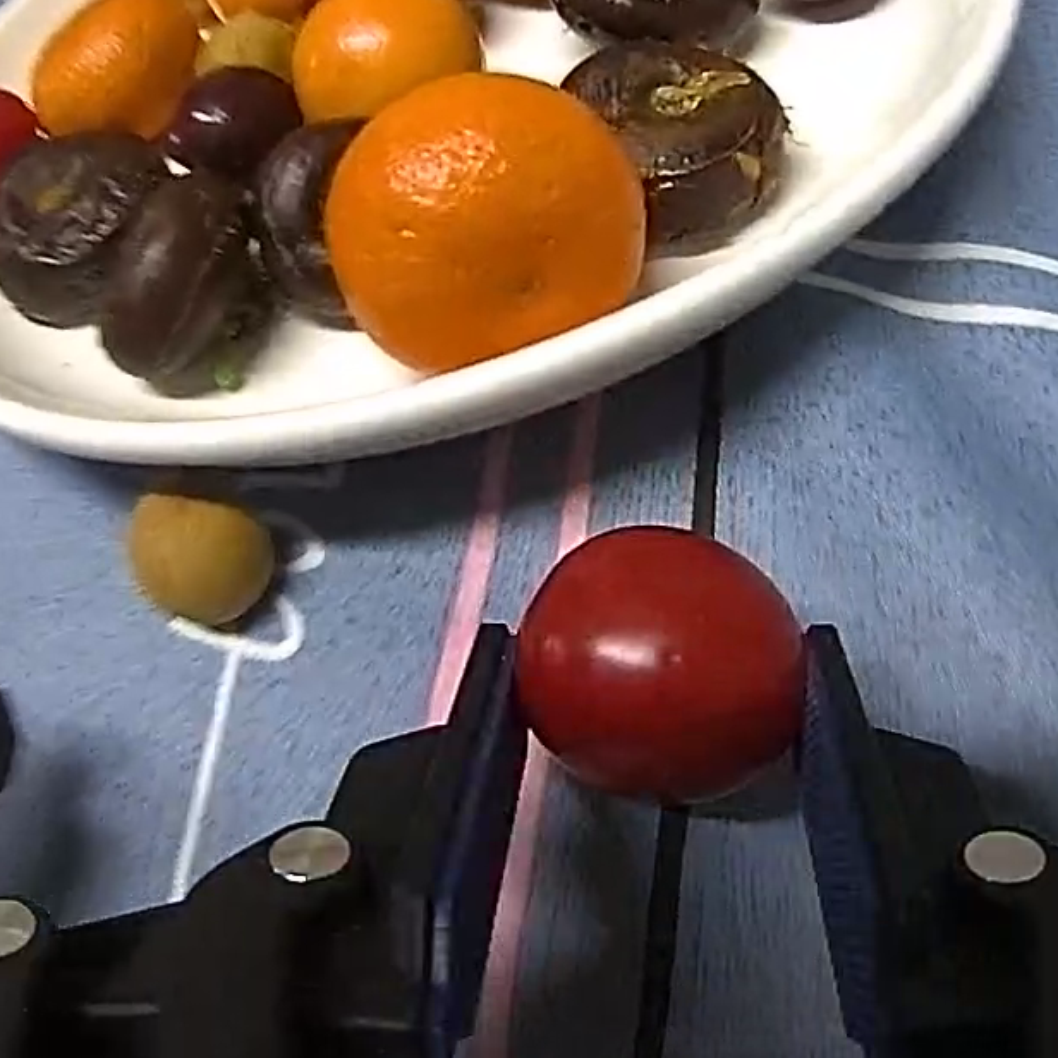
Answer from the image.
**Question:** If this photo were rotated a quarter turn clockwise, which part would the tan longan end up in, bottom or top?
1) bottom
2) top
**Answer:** 2) top

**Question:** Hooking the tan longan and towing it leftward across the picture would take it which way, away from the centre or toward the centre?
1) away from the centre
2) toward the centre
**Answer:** 1) away from the centre

